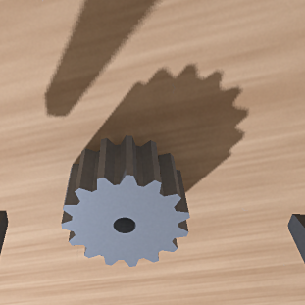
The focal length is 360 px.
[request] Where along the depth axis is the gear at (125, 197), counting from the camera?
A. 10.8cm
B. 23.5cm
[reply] A
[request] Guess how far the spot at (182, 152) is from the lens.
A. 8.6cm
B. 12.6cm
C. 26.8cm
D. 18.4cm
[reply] B
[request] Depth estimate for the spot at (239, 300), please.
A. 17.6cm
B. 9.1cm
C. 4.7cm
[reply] A
